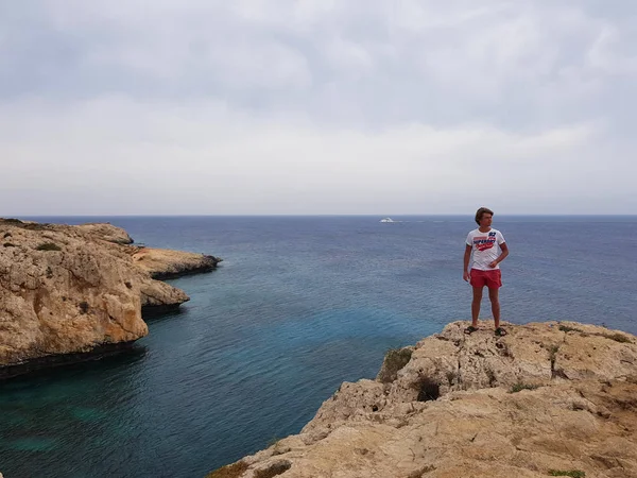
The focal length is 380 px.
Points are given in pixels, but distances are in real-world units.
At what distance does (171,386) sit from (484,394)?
84.9 feet

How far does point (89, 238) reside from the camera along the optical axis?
1811 inches

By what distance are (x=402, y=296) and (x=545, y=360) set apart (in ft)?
154

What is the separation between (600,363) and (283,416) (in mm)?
18665

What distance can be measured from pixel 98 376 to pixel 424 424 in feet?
102

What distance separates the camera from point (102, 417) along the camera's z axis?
83.5ft

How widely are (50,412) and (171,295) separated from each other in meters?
28.4

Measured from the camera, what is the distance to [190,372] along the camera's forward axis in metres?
32.6

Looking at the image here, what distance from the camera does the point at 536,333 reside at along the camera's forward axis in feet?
47.9

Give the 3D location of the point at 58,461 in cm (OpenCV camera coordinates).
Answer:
(-1406, 1205, 2075)

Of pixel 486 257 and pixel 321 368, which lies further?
pixel 321 368

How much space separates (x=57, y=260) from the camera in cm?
3581

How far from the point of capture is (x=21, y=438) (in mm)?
22891

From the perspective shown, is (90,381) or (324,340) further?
(324,340)

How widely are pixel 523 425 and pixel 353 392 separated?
21.6ft

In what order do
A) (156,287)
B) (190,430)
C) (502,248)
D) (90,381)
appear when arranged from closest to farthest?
(502,248), (190,430), (90,381), (156,287)

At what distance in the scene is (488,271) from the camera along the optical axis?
1356cm

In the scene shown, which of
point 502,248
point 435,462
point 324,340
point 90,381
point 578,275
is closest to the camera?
point 435,462

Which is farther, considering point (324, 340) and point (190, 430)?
point (324, 340)

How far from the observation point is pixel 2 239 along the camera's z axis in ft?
118

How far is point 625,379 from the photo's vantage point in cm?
1165

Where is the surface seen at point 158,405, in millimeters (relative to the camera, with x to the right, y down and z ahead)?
(-11289, 11739, 27062)

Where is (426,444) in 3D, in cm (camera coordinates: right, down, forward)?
(253, 481, 898)
